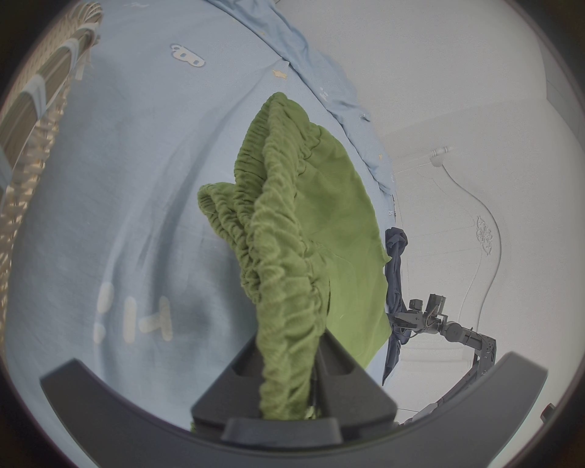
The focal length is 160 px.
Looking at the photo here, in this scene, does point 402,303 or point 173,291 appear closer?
point 173,291

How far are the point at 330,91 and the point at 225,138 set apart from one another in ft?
1.37

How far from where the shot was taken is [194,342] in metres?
0.08

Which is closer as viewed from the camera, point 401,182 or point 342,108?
point 342,108

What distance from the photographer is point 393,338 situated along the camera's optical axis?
474 millimetres

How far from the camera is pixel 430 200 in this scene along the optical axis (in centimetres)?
83.1

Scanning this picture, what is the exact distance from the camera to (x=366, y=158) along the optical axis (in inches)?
21.30

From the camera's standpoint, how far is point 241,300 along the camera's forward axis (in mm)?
116

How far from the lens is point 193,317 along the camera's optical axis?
8.7 centimetres

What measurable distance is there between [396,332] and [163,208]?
0.73 m

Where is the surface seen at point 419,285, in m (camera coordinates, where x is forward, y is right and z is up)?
(0.740, 0.736, -0.295)

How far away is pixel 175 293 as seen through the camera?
0.08 m

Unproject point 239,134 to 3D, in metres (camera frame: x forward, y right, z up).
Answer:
(0.139, -0.054, 0.102)

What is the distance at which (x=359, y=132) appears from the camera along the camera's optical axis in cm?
46.5

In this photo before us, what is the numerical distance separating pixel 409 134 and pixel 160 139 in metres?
1.84

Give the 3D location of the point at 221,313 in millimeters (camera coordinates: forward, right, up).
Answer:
(101, -52, -57)

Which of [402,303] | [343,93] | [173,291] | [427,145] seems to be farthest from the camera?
[427,145]

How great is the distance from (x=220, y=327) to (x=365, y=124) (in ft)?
2.36

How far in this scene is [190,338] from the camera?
81 millimetres

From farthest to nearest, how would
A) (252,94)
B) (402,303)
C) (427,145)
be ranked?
1. (427,145)
2. (402,303)
3. (252,94)

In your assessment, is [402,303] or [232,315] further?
[402,303]

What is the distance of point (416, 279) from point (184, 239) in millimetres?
1077
